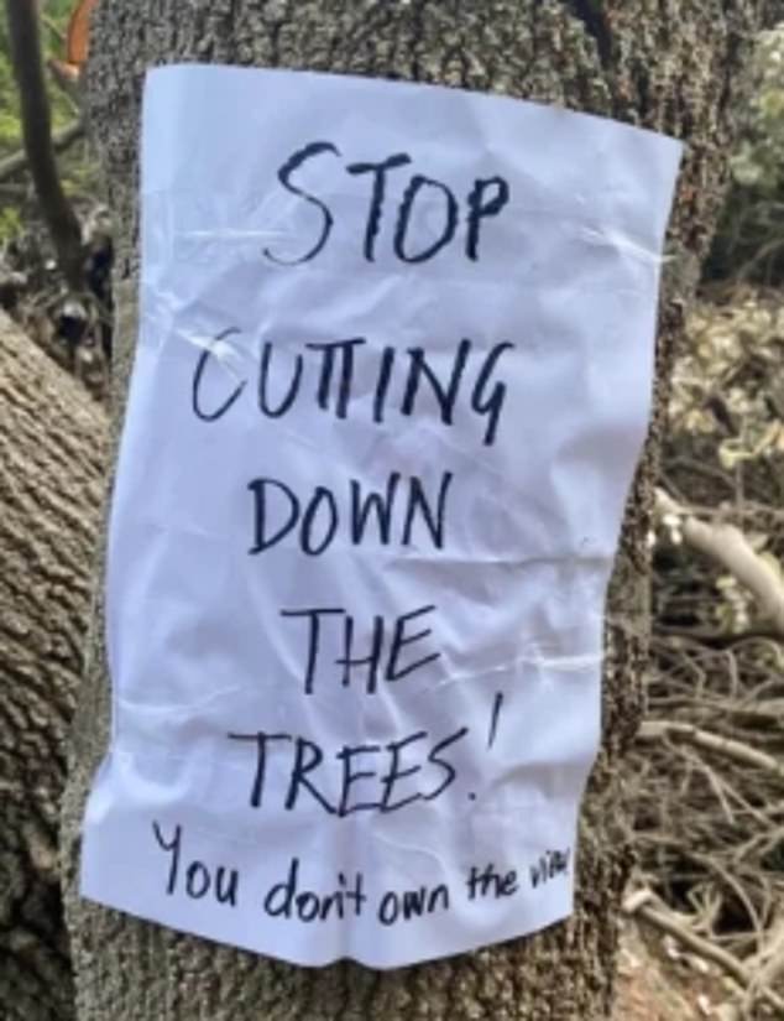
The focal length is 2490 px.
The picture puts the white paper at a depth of 81.8 cm.
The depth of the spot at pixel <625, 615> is 91.4 cm.
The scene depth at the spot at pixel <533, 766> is 86.1 cm.
